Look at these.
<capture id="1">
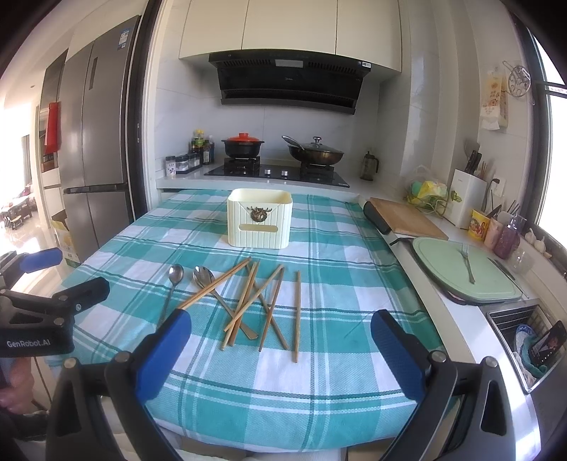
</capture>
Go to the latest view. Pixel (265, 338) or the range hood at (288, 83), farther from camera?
range hood at (288, 83)
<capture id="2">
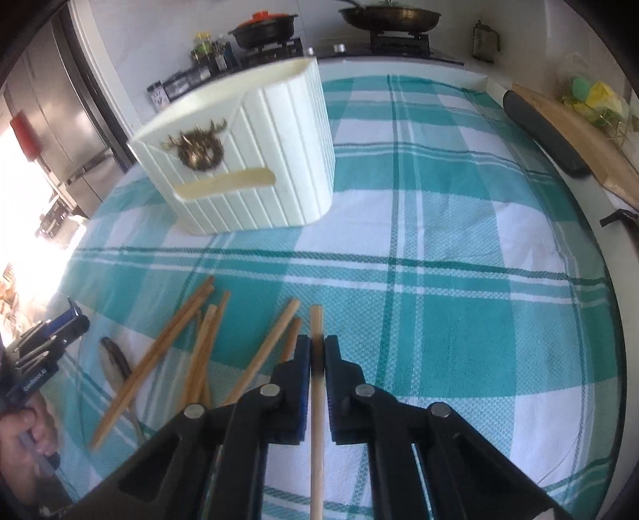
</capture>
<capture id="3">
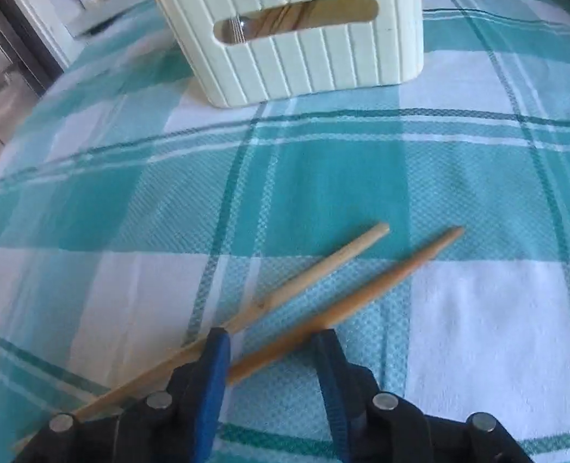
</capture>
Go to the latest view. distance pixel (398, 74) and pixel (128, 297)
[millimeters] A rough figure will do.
208
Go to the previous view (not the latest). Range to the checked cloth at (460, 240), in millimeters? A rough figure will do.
173
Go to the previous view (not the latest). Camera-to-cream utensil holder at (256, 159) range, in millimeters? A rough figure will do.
154
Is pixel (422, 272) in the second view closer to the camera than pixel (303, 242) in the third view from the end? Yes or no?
Yes.
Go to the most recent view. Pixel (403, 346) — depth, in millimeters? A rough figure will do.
115
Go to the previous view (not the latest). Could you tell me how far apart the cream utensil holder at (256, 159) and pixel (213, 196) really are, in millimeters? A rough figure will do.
56
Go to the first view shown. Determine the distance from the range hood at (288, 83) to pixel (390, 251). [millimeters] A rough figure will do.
1138
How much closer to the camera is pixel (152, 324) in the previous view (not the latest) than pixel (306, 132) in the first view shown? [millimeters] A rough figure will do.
1152
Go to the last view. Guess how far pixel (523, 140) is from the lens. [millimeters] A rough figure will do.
150
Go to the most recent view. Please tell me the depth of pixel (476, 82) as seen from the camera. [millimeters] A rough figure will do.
182
